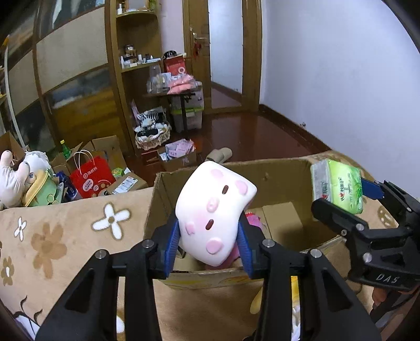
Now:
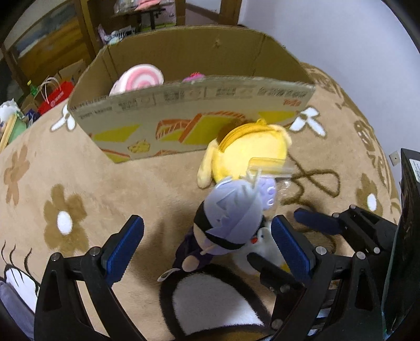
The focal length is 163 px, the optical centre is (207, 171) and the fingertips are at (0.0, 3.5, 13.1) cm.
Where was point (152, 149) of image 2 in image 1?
[212, 286]
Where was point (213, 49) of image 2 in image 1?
[263, 182]
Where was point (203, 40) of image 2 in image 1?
[254, 174]
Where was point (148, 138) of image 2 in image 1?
[212, 283]
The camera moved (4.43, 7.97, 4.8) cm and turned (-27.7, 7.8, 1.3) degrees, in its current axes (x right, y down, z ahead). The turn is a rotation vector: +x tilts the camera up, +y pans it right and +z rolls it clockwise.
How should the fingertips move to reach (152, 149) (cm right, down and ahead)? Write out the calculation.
Same point in image 1: (212, 286)
Lens distortion: too large to triangulate
Depth ≈ 18.1 cm
Right of the camera ≈ -6.4 cm
Down from the camera ≈ -2.6 cm
Offset = (right, down, depth) − fingertips = (-6.4, -2.6, 18.1) − (0.0, 3.5, 13.1) = (-6.4, -6.1, 5.0) cm
Between the fingers? no
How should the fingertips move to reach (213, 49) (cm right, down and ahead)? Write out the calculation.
Same point in image 1: (263, 182)
Lens distortion: too large to triangulate
Depth ≈ 19.7 cm
Right of the camera ≈ 0.9 cm
Down from the camera ≈ -18.6 cm
Offset = (right, down, depth) − fingertips = (0.9, -18.6, 19.7) − (0.0, 3.5, 13.1) = (0.9, -22.1, 6.6) cm
Between the fingers? no
